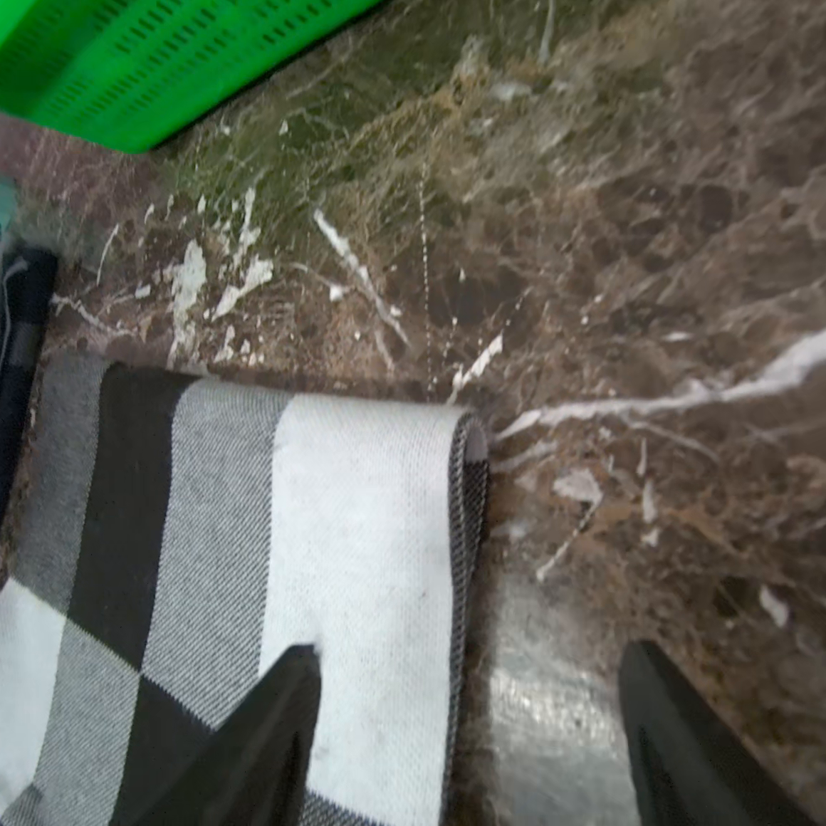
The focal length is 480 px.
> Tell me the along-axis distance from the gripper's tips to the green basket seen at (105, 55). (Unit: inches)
around 7.9 in
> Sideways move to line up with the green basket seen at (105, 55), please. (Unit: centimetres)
left 16.8 cm
